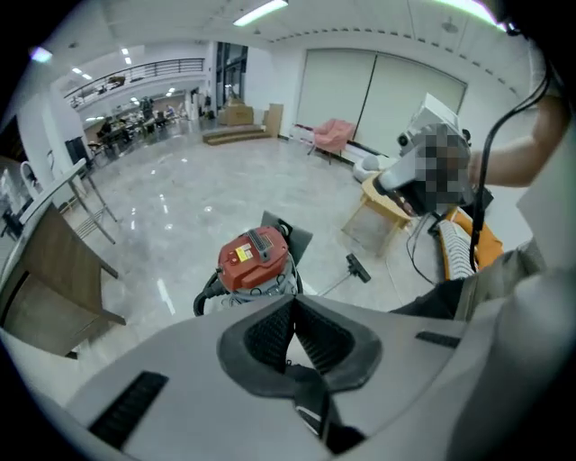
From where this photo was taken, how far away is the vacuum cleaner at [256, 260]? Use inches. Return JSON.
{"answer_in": 18}

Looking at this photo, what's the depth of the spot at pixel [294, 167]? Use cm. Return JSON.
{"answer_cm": 218}

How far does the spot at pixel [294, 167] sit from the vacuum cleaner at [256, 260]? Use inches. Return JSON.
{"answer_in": 82}

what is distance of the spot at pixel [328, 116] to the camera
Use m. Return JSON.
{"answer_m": 2.66}

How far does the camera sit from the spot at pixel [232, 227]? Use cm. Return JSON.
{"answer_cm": 113}

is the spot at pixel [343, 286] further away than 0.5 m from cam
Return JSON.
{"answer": true}

